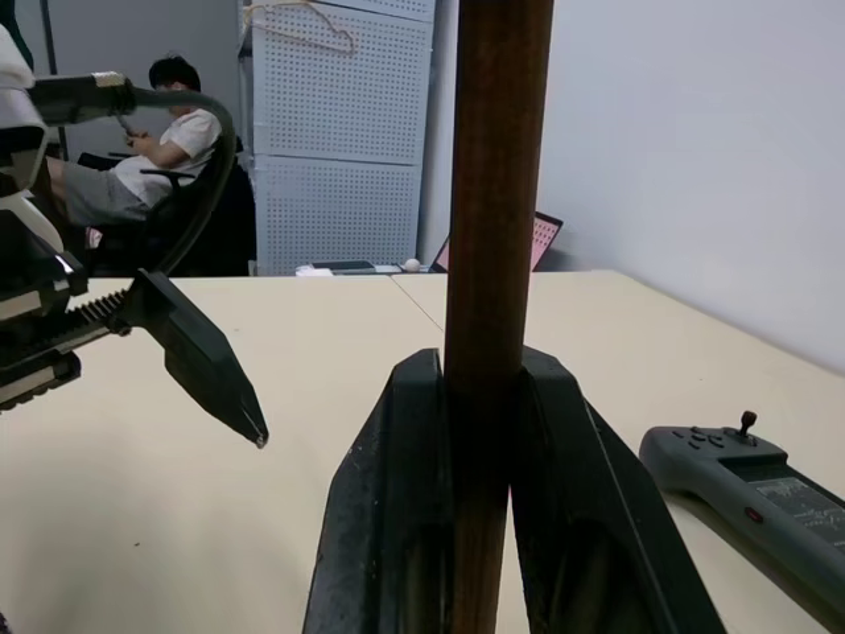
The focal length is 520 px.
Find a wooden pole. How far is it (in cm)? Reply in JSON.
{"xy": [503, 33], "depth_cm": 6.5}
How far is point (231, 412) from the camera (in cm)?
15.8
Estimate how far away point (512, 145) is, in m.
0.068
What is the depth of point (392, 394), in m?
0.074
